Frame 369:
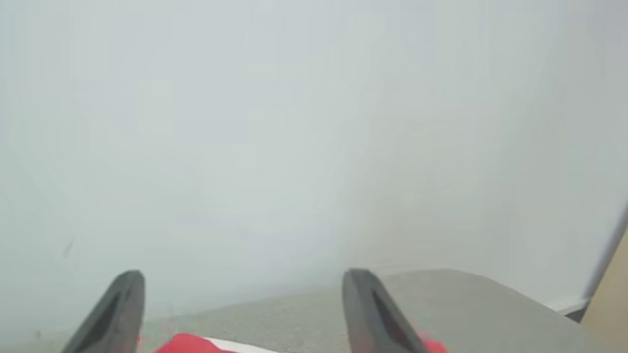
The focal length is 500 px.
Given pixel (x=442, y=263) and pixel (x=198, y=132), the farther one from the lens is pixel (x=442, y=263).
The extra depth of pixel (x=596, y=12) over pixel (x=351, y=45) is 27.3 centimeters.
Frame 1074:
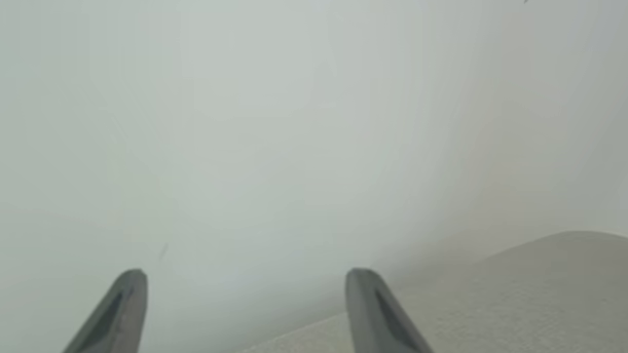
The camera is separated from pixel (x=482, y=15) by 52.8 centimeters.
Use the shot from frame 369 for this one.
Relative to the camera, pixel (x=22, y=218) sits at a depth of 42.8 centimeters.
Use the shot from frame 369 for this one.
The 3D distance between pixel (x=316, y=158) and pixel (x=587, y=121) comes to 60.8 centimeters.
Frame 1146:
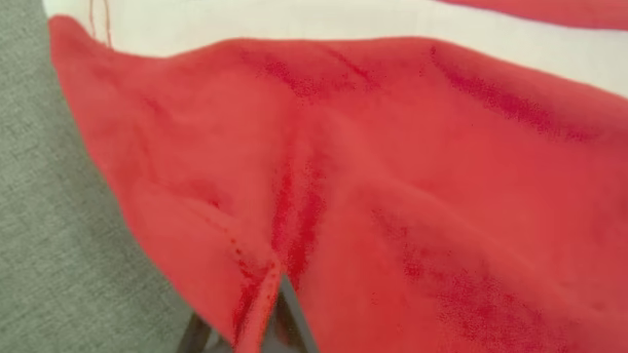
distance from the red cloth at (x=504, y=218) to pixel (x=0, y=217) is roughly 15.0 centimeters
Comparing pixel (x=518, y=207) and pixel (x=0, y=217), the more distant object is pixel (x=518, y=207).
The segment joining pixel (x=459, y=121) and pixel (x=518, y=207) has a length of 3.6 centimeters.
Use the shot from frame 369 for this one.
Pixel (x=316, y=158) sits 63.5 centimeters from the camera.
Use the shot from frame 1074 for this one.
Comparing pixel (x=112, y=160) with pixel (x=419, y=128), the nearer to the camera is pixel (x=112, y=160).
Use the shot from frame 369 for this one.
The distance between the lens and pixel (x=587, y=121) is 99.3 centimeters.
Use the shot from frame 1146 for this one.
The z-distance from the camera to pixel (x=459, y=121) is 18.6 centimeters.
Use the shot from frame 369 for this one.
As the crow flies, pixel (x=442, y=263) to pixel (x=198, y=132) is 51.8 centimeters.
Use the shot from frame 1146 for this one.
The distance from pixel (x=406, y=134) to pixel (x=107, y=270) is 10.7 centimeters.
